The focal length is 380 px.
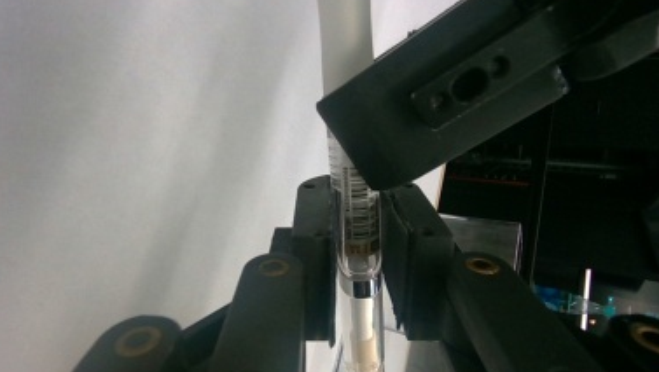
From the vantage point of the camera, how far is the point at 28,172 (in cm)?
9.3

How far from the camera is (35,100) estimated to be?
3.63 inches

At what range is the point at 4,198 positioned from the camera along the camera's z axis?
8.9cm

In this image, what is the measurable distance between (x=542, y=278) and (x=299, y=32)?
1.50 m

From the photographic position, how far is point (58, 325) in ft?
0.34

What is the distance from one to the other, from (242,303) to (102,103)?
3.16 inches

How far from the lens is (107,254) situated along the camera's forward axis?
11.3 centimetres

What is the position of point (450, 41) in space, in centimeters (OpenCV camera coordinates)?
(2.0, -2.4, 6.4)

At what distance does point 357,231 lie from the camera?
8.6 centimetres

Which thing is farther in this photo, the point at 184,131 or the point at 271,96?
the point at 271,96

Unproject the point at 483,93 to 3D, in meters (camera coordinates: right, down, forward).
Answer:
(0.026, -0.015, 0.064)

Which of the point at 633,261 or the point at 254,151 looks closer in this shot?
the point at 254,151

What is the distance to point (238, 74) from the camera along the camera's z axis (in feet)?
0.50

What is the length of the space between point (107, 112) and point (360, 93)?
0.268 feet

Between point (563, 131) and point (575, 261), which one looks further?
point (563, 131)

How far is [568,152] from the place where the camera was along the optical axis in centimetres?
182.6

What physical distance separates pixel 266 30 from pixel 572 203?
77.80 inches
